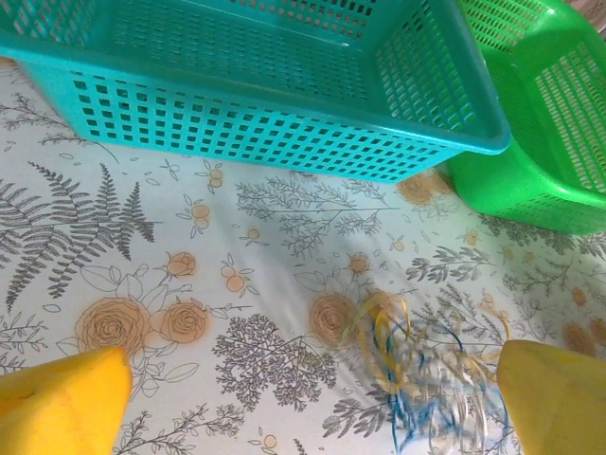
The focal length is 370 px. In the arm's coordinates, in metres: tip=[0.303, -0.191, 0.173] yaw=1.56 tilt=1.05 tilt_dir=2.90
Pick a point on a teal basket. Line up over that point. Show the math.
Teal basket: at (285, 123)
Spot straight below the gripper: (215, 415)
Gap right in the picture ≈ 0.013 m
Gap up in the picture ≈ 0.167 m
Picture right, in the arm's axes = (cos(yaw), sin(yaw)) = (cos(1.56), sin(1.56)) = (0.011, 1.000)
Picture up, in the arm's axes = (-sin(yaw), cos(yaw)) = (-1.000, 0.011)
Move = gap right × picture right + gap up × picture up = 0.013 × (0.011, 1.000) + 0.167 × (-1.000, 0.011) = (-0.167, 0.015) m
Target = tip + move = (0.303, -0.191) + (-0.167, 0.015) = (0.136, -0.176) m
Length of the move = √((-0.167)² + 0.015²) = 0.168 m
Already lined up (within 0.02 m)? 0.168 ≥ 0.02, so no
